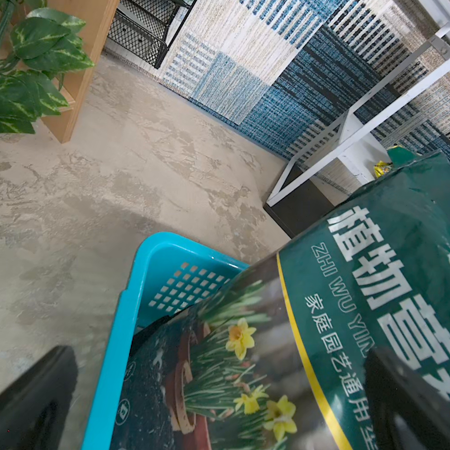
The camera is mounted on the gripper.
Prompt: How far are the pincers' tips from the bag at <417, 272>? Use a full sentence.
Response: The bag at <417, 272> is located 14.4 centimeters from the end effector's fingertips.

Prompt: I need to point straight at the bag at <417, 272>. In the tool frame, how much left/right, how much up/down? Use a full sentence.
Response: The alignment correction needed for the bag at <417, 272> in the tool frame is 11.5 centimeters to the right and 3.6 centimeters down.

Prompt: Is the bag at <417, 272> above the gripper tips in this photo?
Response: Yes.

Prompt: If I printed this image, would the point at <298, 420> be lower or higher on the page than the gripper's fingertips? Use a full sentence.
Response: The point at <298, 420> is lower in the image.

